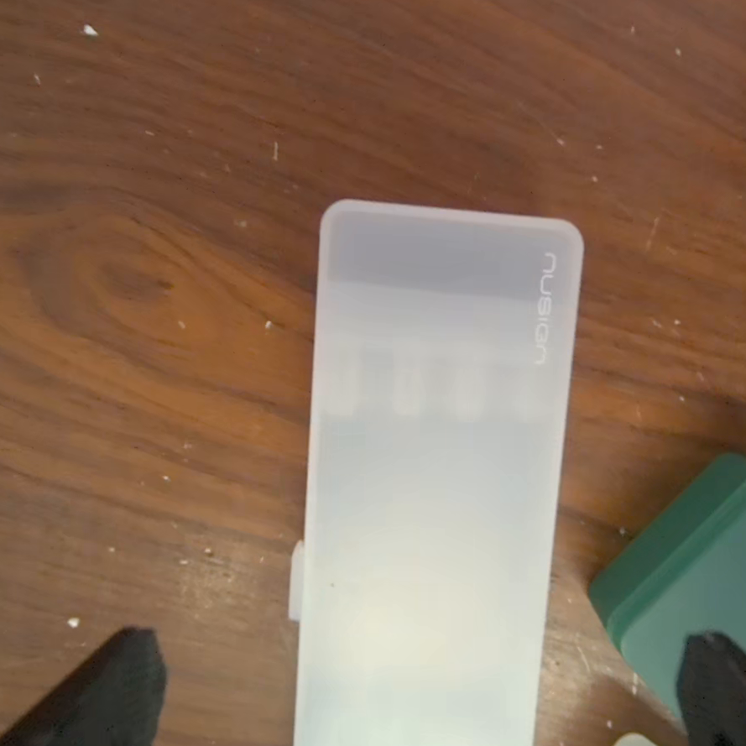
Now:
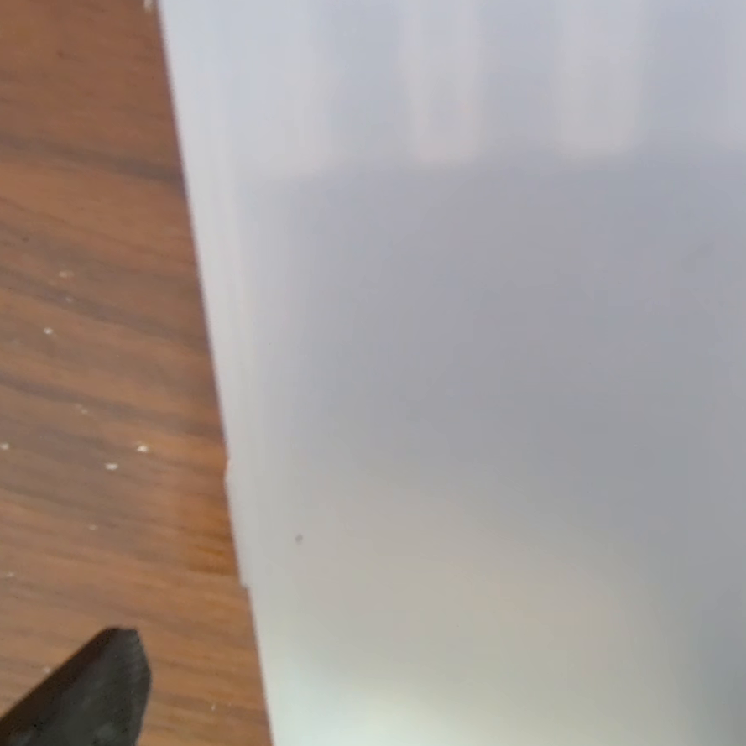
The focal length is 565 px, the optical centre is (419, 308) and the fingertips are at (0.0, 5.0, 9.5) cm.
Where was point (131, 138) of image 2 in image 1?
[245, 381]
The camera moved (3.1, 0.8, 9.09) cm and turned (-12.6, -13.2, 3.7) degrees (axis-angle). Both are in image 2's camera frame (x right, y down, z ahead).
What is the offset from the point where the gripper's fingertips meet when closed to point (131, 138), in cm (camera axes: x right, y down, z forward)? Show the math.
In image 1: (245, 381)
Lens distortion: small
Without the rotation = (245, 381) rotated by (12.6, 13.2, -3.7) degrees = (382, 262)
Parallax in x = 382 − 131 = 251 px
Pixels from centre = 382 − 419 = -37 px
Depth = (focal length × move right − pixels from centre × move ahead) ÷ parallax = (565 × 3.1 − (-37) × 9.09) ÷ 251 = (1751.5 − (-336.33)) ÷ 251 = 2087.83 ÷ 251 = 8.3 cm
Right of the camera = (x − centre x) × depth ÷ focal length = (131 − 419) × 8.3 ÷ 565 = -4.2 cm
Down from the camera = (y − centre y) × depth ÷ focal length = (138 − 308) × 8.3 ÷ 565 = -2.5 cm
Offset = (right, down, depth) − fingertips = (-4.2, -2.5, 8.3) − (0.0, 5.0, 9.5) = (-4.2, -7.5, -1.2) cm
Between the fingers? no
